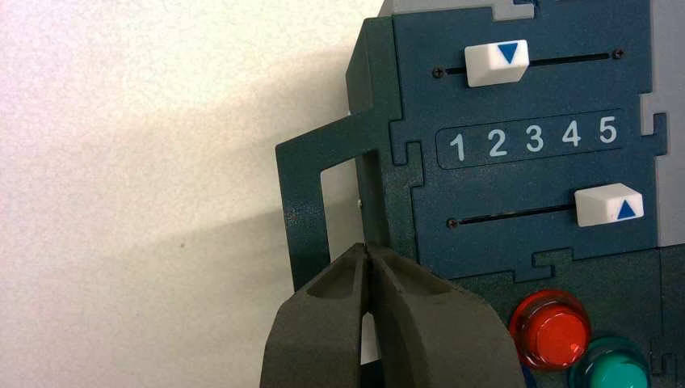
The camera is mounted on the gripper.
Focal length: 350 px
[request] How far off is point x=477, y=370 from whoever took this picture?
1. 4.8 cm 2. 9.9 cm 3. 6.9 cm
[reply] 3. 6.9 cm
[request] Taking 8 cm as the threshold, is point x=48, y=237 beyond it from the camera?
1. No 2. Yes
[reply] 2. Yes
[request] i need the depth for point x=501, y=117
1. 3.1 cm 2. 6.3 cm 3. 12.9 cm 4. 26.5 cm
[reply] 3. 12.9 cm
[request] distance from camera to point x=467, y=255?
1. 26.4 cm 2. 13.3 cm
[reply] 2. 13.3 cm
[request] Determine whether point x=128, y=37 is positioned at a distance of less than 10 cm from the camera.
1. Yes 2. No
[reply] 2. No
